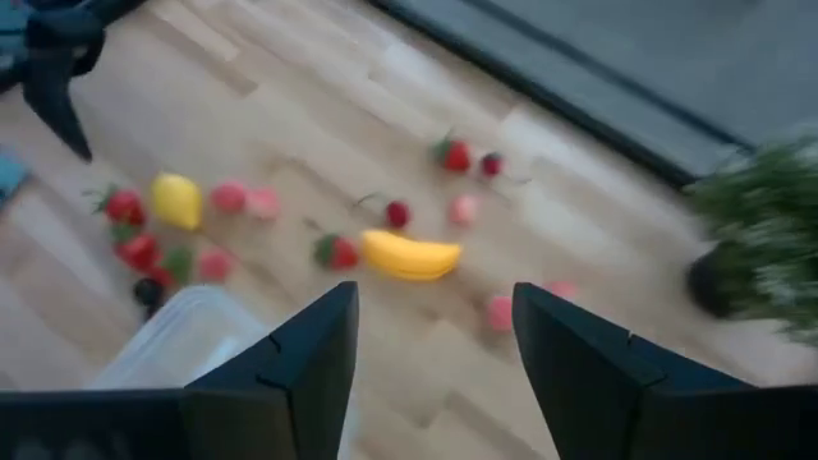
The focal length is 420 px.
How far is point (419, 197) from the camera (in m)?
0.434
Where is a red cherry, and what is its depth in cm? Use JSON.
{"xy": [399, 215], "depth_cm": 40.3}
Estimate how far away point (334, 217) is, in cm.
41.9
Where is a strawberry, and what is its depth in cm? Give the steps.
Pixel: (336, 254)
Opposite edges: (315, 251), (355, 251)
Size in pixels = 355 - 315 = 40 px
Real size: about 3.7 cm
Distance = focal length * real size / size in pixels = 420 * 3.7 / 40 = 38.9 cm
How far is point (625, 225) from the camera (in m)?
0.438
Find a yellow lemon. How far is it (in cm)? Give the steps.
Pixel: (174, 191)
Opposite edges: (152, 201), (202, 201)
Size in pixels = 202 - 152 = 50 px
Real size: about 4.4 cm
Distance = focal length * real size / size in pixels = 420 * 4.4 / 50 = 37.0 cm
